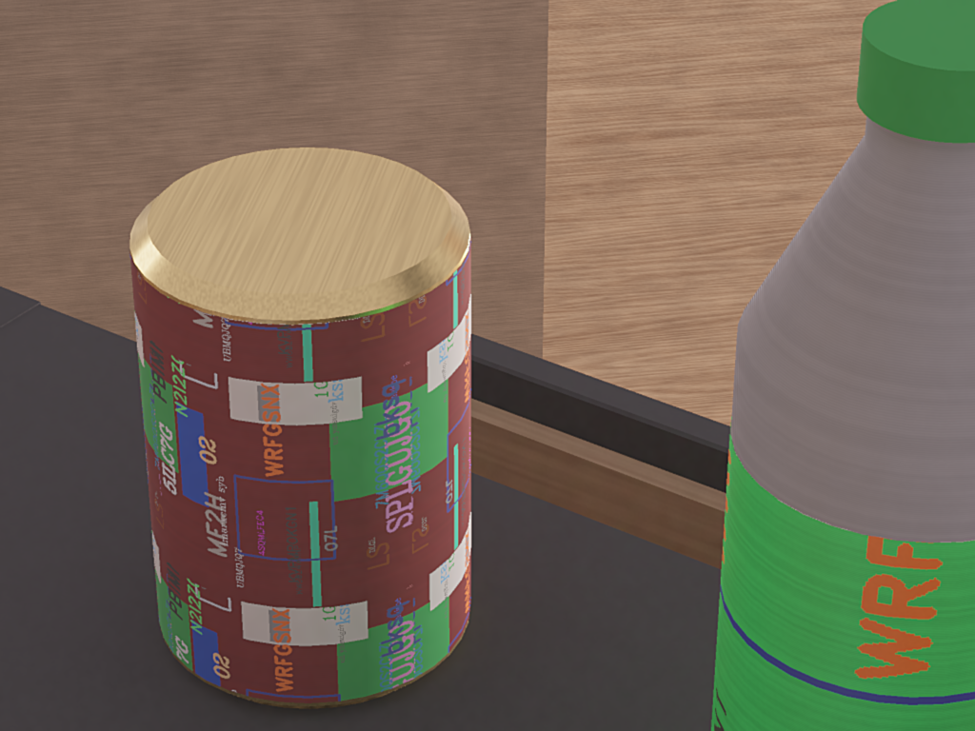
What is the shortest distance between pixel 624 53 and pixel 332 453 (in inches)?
129.29

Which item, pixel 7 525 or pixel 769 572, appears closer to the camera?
pixel 769 572

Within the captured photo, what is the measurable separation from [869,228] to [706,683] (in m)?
0.192

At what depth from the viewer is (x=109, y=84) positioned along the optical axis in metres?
2.133

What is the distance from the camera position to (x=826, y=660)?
0.466 m

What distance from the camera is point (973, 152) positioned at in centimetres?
43.0

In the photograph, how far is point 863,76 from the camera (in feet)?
1.423

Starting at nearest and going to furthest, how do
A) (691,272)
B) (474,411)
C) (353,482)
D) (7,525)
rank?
(353,482) < (7,525) < (474,411) < (691,272)

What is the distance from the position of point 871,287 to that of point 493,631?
0.681ft

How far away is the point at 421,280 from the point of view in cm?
54.7

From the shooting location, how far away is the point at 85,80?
2128mm

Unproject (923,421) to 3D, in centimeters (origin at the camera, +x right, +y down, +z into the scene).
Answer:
(7.3, 0.9, 43.7)

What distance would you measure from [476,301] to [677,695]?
1706mm

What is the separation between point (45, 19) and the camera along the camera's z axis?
2.095m

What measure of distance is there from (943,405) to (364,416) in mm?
155

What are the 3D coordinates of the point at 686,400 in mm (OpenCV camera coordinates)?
(230, 40, 3002)

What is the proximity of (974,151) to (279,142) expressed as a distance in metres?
1.781

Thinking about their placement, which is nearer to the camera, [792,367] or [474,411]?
[792,367]

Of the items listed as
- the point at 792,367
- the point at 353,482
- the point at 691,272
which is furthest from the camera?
the point at 691,272

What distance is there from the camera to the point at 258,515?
0.563 meters

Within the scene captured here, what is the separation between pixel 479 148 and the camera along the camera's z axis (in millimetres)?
2220

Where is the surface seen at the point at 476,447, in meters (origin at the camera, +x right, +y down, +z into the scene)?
(-0.003, 0.024, 0.764)

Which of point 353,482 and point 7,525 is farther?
point 7,525
